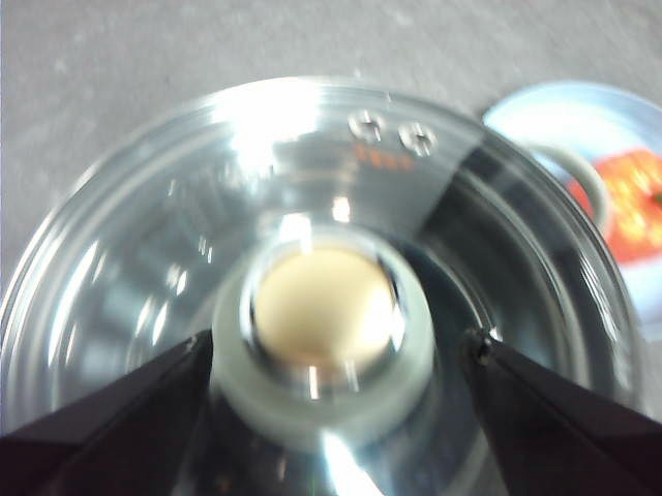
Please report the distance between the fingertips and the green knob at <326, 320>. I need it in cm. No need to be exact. 1 cm.
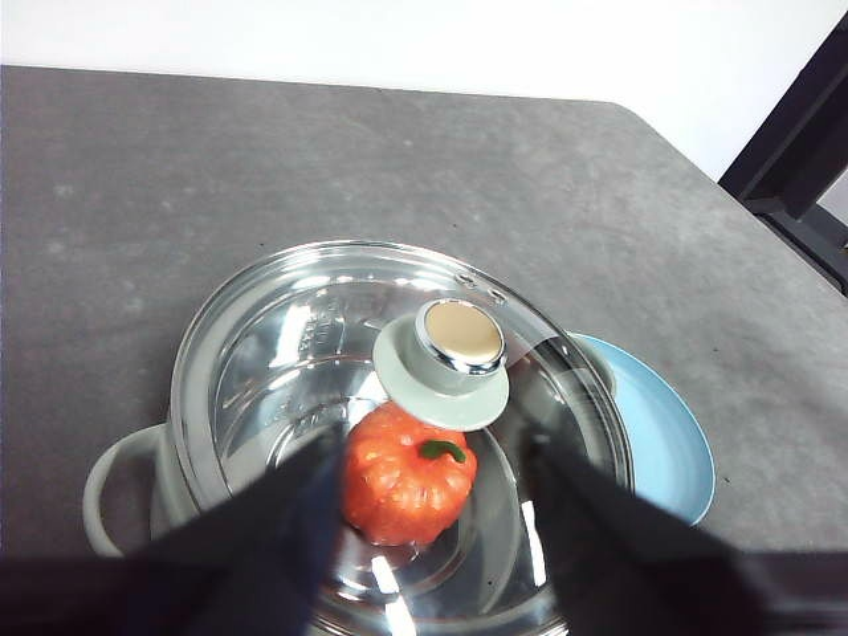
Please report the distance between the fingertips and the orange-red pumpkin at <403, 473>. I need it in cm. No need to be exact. 19 cm.
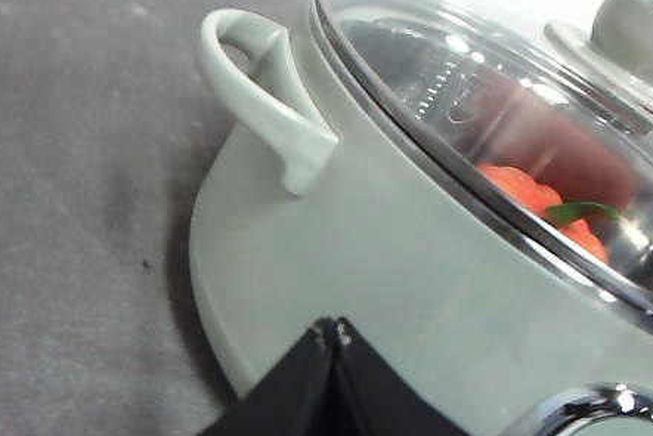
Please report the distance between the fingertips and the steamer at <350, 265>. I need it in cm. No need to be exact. 7 cm.
